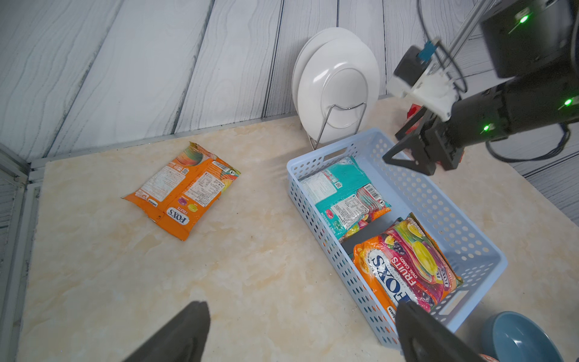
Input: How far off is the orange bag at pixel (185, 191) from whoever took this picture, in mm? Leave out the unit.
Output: 378
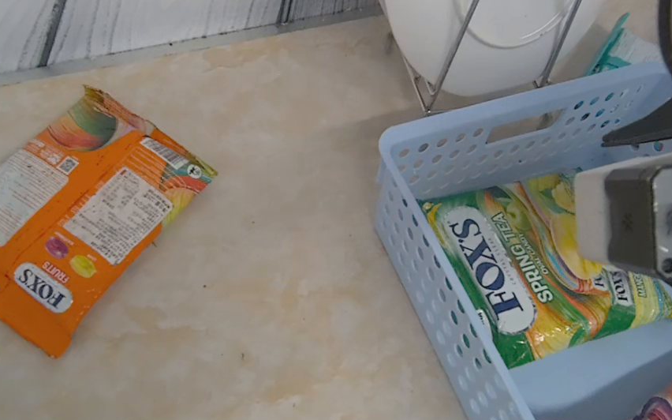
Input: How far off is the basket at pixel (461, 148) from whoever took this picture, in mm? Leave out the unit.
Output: 373
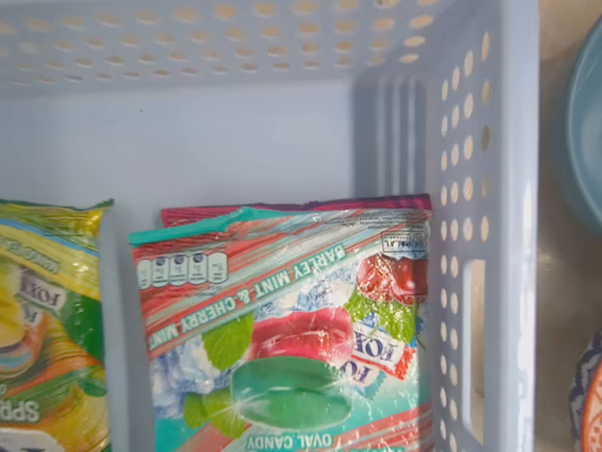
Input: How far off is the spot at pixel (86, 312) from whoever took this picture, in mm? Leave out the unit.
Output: 207
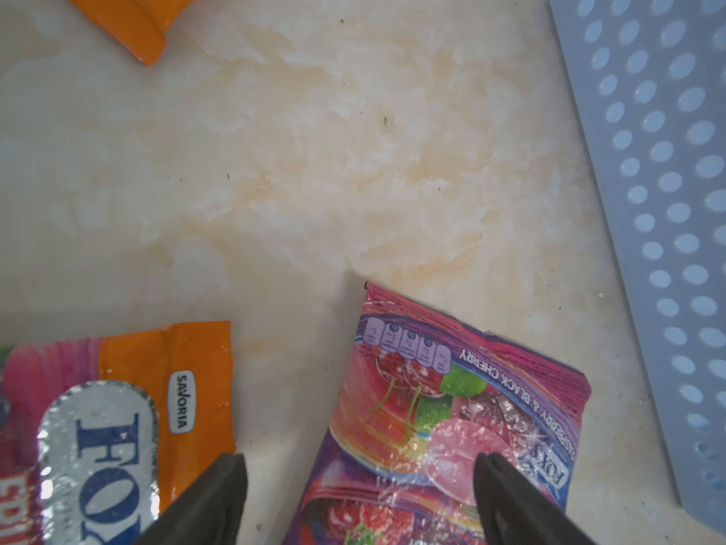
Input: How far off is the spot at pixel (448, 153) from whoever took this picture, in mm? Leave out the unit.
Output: 168
